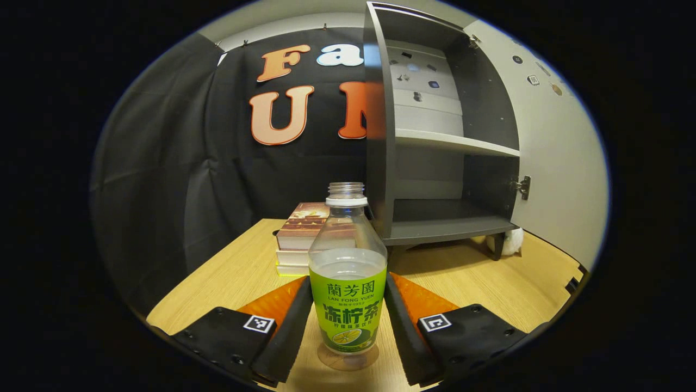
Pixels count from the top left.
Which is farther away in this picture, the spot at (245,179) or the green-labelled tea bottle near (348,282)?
the spot at (245,179)

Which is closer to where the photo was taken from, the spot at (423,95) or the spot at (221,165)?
the spot at (423,95)

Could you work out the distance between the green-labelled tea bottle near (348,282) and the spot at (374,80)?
~17.5 inches

